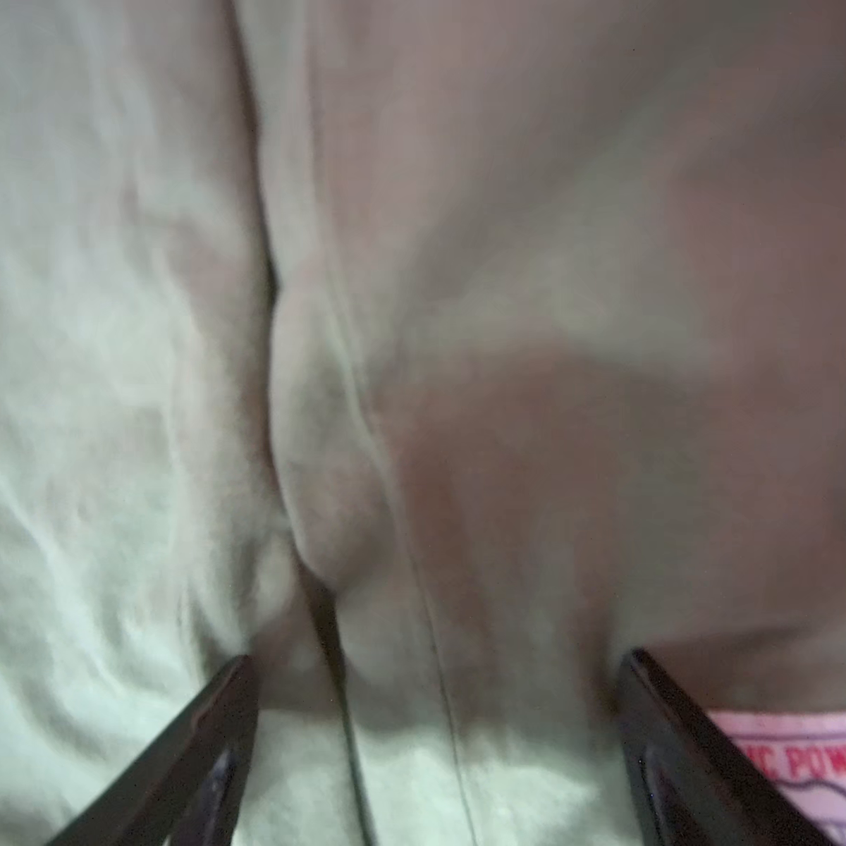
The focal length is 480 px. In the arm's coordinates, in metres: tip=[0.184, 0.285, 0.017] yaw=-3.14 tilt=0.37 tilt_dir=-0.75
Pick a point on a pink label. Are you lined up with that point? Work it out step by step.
Pink label: pixel (823, 762)
Going straight down, the gripper lands at: (424, 683)
Offset right in the picture ~ 0.074 m
Offset up in the picture ~ -0.008 m
Picture right, in the arm's axes = (cos(yaw), sin(yaw)) = (cos(-3.14), sin(-3.14)) = (-1.000, -0.002)
Picture up, in the arm's axes = (-sin(yaw), cos(yaw)) = (0.002, -1.000)
Move = offset right * picture right + offset up * picture up = 0.074 * (-1.000, -0.002) + (-0.008) * (0.002, -1.000) = (-0.074, 0.008) m
Target = tip + move = (0.184, 0.285) + (-0.074, 0.008) = (0.110, 0.293) m
Length of the move = sqrt((-0.074)**2 + 0.008**2) = 0.074 m
Lined up (within 0.02 m)? 0.074 >= 0.02, so no
